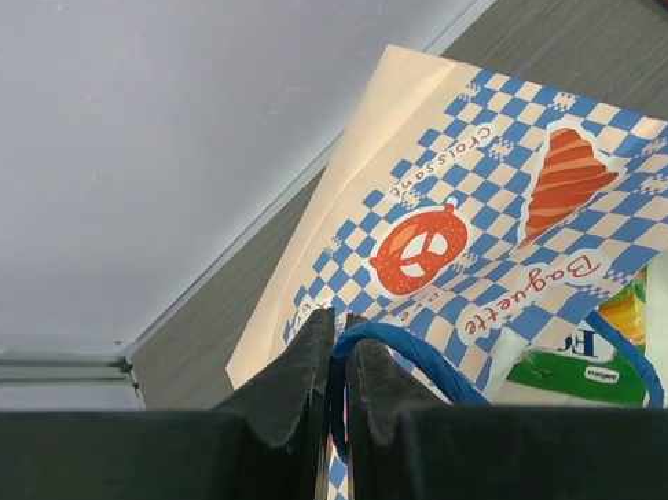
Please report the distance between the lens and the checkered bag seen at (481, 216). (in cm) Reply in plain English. The checkered bag seen at (481, 216) sits 25.4 cm from the camera.
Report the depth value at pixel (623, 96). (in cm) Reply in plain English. The estimated depth of pixel (623, 96) from the camera is 42.6 cm.
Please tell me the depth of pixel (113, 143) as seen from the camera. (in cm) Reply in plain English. Pixel (113, 143) has a depth from the camera of 47.4 cm.
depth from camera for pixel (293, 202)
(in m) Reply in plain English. The z-distance from the camera to pixel (293, 202) is 0.603 m.
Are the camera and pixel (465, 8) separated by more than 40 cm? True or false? True
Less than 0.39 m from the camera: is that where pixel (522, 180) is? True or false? True
